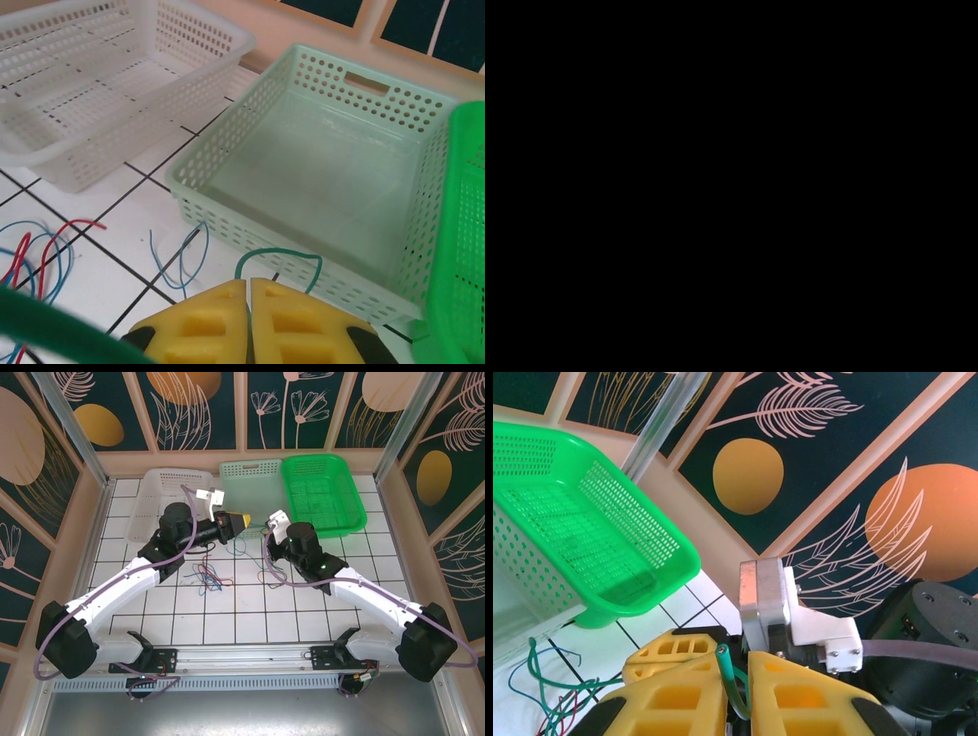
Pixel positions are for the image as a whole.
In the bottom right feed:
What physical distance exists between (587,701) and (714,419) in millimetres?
627

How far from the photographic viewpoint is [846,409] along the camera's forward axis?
0.597 m

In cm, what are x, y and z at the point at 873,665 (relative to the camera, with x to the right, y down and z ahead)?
(8.4, 6.7, 18.0)

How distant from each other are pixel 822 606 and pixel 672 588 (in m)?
0.389

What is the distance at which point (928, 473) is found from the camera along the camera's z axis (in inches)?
22.19

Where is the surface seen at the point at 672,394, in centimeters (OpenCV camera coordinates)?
(-14.7, -38.1, 70.7)

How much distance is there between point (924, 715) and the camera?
0.550 ft

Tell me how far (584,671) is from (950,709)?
39.1 cm

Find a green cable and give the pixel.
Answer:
(728, 676)

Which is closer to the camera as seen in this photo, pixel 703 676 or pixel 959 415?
pixel 703 676

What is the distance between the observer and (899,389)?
0.555 metres

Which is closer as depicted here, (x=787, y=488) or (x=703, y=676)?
(x=703, y=676)

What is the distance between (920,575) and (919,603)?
1.699 feet

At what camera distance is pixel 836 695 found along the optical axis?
6.5cm

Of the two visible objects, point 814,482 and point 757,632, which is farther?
point 814,482

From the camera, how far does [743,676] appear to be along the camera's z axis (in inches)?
6.74

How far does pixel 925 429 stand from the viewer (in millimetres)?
551

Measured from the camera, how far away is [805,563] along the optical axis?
69.5 cm
